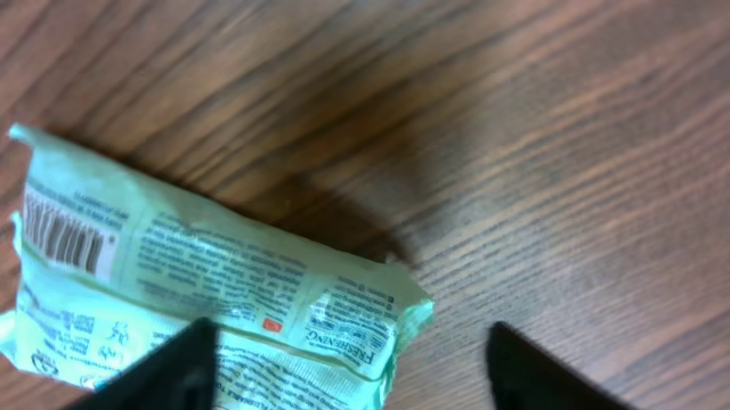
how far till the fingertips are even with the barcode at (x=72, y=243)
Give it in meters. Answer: 0.012 meters.
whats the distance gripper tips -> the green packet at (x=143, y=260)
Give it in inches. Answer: 2.4 inches.
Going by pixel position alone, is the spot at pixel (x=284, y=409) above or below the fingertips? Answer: Below.
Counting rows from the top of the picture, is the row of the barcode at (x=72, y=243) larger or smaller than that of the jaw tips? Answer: Smaller.
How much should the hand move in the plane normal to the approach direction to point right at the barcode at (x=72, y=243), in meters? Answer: Left: 0.077 meters, up: 0.021 meters.
